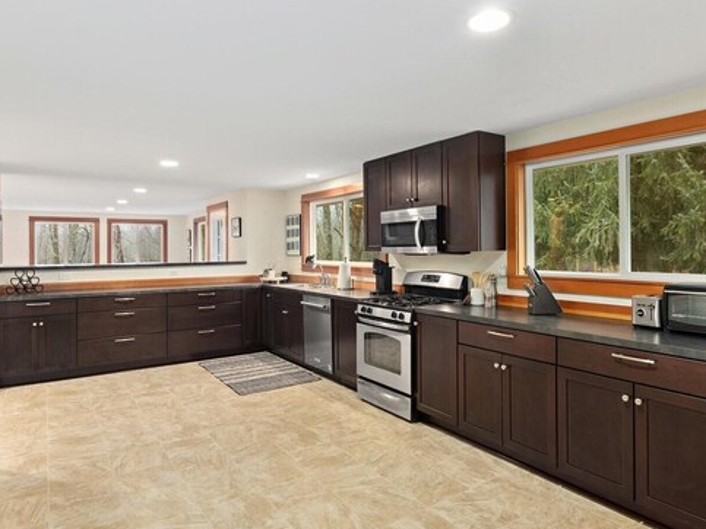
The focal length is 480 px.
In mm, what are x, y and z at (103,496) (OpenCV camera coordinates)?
(-1361, 1260, 2664)

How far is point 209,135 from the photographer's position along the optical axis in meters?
3.78

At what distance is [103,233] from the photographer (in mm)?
10728

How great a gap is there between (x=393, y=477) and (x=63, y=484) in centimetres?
189

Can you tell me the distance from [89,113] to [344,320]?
8.82 feet

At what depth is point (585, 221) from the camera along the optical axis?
11.1ft

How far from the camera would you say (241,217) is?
6896 millimetres

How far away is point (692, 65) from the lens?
2351 mm

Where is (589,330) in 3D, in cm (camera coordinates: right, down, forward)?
(128, 36, 260)

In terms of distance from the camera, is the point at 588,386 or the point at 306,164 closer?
the point at 588,386

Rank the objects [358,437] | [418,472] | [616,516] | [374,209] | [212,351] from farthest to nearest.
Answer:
[212,351]
[374,209]
[358,437]
[418,472]
[616,516]

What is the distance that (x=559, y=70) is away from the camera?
2446mm

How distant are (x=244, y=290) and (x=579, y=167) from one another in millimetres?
4176

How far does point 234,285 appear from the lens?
6144mm

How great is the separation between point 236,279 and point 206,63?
457cm

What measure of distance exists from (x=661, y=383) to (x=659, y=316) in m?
0.50

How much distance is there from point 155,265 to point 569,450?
5.13 metres

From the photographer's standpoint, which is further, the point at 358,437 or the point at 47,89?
the point at 358,437

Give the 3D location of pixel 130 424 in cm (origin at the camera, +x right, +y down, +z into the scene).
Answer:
(-170, 123, 374)

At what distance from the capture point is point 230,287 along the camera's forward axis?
606cm

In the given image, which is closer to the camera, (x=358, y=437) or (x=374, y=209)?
(x=358, y=437)

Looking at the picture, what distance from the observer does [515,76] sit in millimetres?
2530

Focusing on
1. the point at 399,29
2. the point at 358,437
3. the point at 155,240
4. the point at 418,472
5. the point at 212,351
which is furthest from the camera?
the point at 155,240
